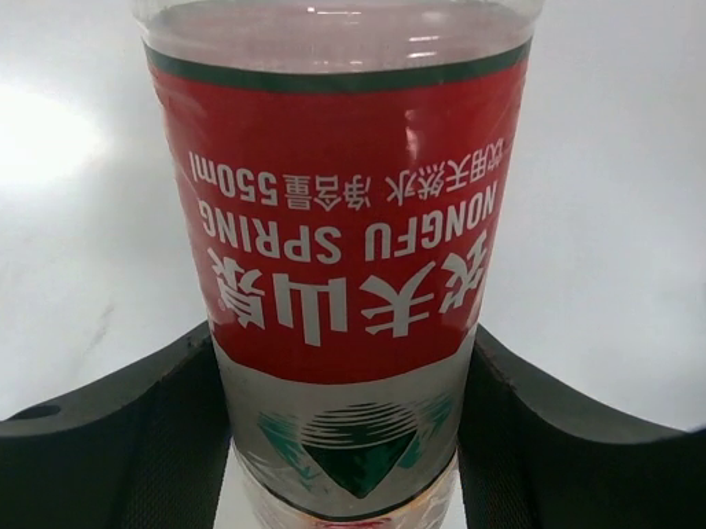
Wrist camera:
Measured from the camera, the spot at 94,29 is 26.9 centimeters away.
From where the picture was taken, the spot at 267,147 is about 6.8 centimeters away.
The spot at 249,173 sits 7.1 centimeters from the camera.
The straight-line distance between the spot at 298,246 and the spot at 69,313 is 26.0 centimeters.
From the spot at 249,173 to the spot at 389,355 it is 3.6 centimeters.
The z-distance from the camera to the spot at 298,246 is 7.5 centimeters.
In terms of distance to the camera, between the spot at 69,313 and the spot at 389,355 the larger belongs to the spot at 69,313.
